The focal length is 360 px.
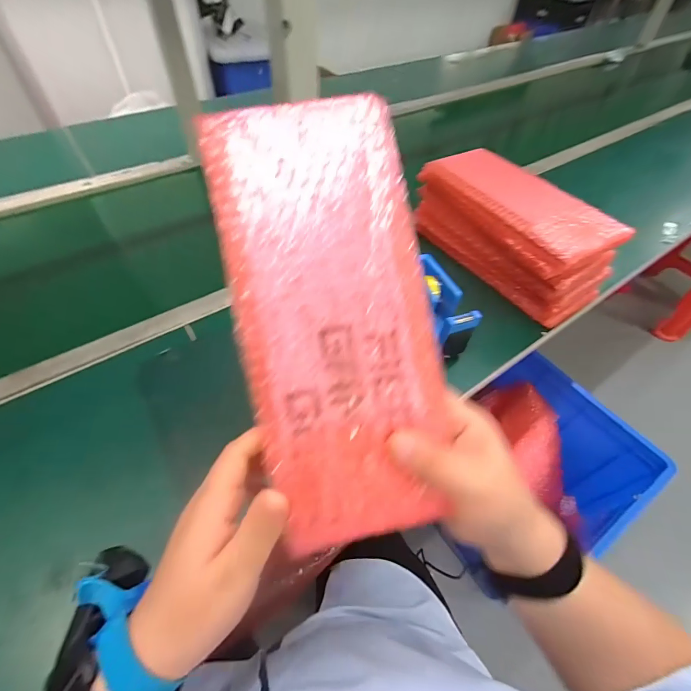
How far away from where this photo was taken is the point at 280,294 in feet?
0.76

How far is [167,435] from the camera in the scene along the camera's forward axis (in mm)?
431

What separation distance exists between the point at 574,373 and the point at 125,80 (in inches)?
96.94

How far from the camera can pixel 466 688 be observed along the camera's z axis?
213 mm

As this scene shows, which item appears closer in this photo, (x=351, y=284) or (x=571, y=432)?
(x=351, y=284)

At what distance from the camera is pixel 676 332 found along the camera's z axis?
151.8cm

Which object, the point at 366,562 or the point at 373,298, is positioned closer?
the point at 373,298

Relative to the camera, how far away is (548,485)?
931mm

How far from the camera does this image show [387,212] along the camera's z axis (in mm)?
240

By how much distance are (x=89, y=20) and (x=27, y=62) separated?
0.30 meters

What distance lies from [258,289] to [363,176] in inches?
4.00

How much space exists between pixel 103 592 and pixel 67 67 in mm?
2089

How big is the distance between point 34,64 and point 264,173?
196.9 centimetres

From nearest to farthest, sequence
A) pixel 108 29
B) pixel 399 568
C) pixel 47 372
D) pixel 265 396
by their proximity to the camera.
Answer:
1. pixel 265 396
2. pixel 47 372
3. pixel 399 568
4. pixel 108 29

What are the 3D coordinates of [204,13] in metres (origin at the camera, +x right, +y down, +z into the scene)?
(-0.701, -1.651, 1.809)

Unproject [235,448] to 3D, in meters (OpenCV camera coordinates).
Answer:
(-0.068, 0.064, 0.225)

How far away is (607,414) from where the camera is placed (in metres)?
0.85

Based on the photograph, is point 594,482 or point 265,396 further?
point 594,482

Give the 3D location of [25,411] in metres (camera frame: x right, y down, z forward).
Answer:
(-0.372, 0.076, 0.422)

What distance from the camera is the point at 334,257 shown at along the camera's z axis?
0.23 meters

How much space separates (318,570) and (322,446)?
0.41m

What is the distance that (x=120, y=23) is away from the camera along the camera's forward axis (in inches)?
60.16

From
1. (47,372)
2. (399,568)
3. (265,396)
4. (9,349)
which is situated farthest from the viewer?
(9,349)
